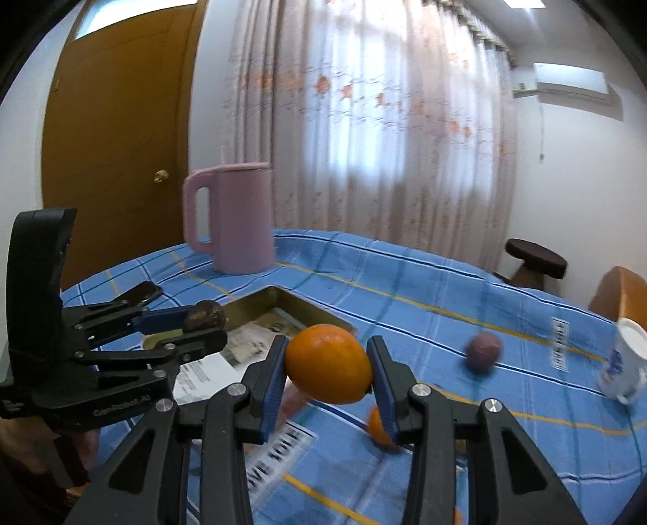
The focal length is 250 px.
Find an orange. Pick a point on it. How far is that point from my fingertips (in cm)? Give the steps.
Where the fingertips would meet: pixel (328, 346), depth: about 12.9 cm
Orange: pixel (328, 364), depth: about 9.3 cm
Ahead = object depth - fingertip depth = 9.3 - 12.9 = -3.6 cm
Right of the fingertips: about 0.0 cm
Down from the fingertips: about -0.3 cm
Distance = sqrt(ahead^2 + right^2 + down^2) = sqrt((-3.6)^2 + 0.0^2 + (-0.3)^2) = 3.6 cm
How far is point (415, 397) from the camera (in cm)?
6.8
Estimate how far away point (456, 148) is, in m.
1.368
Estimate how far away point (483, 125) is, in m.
1.397
